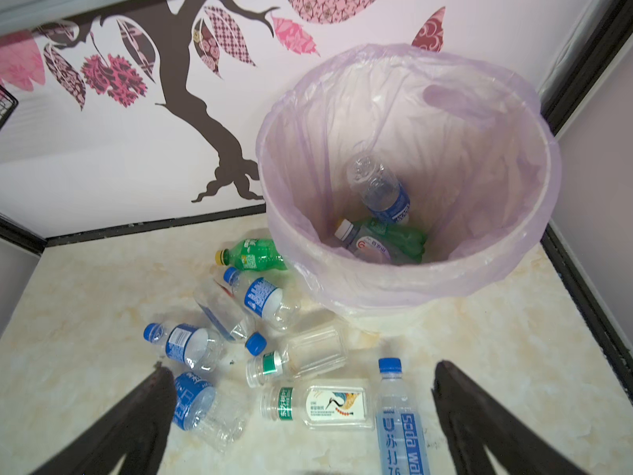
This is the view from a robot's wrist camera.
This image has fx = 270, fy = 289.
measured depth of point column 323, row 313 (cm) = 48.8
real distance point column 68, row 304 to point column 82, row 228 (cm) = 20.0
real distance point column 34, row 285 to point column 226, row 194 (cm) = 49.6
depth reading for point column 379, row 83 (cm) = 33.9
